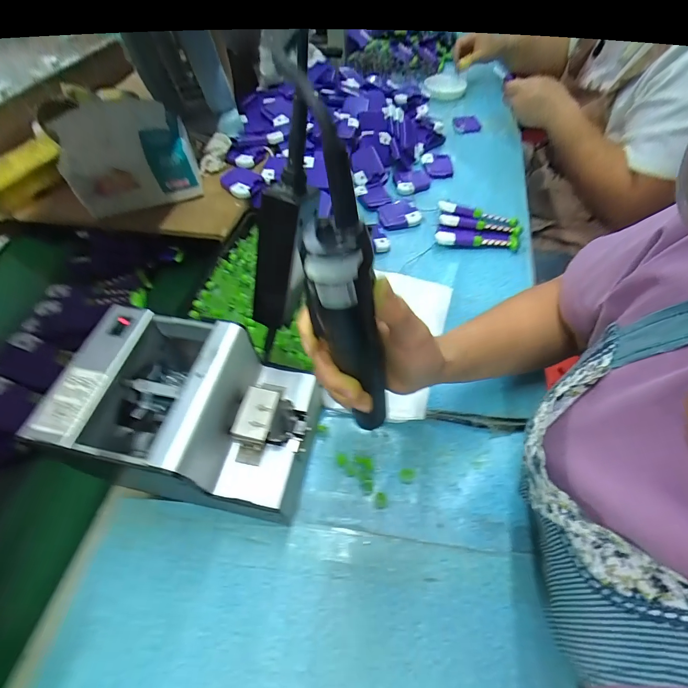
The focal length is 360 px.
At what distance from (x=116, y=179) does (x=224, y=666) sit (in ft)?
1.879

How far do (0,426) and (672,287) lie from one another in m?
0.605

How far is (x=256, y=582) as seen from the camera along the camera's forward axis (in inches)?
12.67

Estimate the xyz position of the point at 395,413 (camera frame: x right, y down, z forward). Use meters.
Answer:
(0.054, 0.074, 0.381)

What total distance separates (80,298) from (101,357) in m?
0.274

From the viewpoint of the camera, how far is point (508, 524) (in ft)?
1.119

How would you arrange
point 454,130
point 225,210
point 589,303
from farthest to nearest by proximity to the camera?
point 454,130 > point 225,210 > point 589,303

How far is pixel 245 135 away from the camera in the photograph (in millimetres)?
666

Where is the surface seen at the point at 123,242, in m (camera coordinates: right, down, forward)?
(-0.329, -0.151, 0.541)

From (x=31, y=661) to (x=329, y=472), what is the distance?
11.24 inches

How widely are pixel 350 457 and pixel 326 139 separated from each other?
1.000 ft

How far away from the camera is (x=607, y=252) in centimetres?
30.0

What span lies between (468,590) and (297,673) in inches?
6.10

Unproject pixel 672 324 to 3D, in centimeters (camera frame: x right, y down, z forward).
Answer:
(19.0, -1.1, 21.0)

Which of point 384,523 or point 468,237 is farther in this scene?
point 468,237

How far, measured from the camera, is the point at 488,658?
289mm

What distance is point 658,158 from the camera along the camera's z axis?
0.625 m

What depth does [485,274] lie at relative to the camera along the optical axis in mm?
534

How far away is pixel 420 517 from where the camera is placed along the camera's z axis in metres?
0.347

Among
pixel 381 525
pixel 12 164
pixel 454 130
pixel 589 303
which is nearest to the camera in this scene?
pixel 589 303

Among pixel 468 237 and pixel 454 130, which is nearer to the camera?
pixel 468 237

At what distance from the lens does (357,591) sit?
0.316 m

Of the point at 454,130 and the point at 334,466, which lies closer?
the point at 334,466
